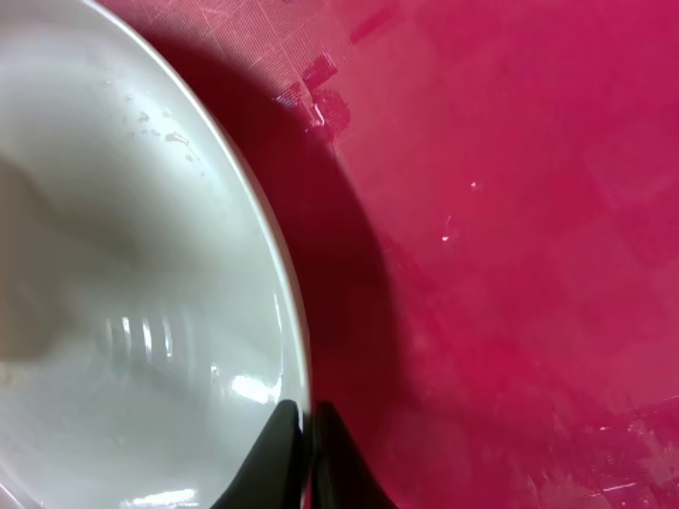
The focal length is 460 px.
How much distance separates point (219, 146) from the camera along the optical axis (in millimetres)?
102

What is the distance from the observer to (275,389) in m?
0.111

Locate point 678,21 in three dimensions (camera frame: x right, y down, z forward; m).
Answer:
(0.054, -0.037, 0.077)

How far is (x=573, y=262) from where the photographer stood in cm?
8.8

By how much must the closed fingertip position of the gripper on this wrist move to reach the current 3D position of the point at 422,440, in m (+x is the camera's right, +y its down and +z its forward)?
(0.026, 0.007, 0.010)

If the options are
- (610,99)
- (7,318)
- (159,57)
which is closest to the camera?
(610,99)

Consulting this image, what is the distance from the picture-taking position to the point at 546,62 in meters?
0.083

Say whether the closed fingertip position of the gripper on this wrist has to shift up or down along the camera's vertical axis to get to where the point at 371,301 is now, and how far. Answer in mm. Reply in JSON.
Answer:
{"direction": "up", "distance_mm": 24}

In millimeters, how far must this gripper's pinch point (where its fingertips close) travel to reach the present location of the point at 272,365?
20

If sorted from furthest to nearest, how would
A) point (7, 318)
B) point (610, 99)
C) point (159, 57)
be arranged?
point (7, 318) → point (159, 57) → point (610, 99)

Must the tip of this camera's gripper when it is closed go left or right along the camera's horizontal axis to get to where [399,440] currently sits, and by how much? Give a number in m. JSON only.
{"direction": "right", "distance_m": 0.021}

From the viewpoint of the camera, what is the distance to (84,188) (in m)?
0.119

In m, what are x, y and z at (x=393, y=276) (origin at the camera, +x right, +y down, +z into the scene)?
(0.011, 0.005, 0.099)

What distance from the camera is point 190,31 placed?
10.3 centimetres

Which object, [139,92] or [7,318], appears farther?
[7,318]

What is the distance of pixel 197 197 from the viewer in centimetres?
10.7

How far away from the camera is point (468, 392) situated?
9.9cm

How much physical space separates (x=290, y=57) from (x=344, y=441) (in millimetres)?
77

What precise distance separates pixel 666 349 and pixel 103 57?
0.135 m

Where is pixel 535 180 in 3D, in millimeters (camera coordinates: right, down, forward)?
(36, -14, 87)

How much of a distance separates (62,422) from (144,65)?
0.375 ft

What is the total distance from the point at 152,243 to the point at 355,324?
0.056m

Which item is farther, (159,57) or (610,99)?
(159,57)

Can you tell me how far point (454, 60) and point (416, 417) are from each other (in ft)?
0.246

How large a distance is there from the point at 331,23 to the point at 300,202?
38 millimetres

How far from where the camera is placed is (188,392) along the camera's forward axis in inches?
4.79
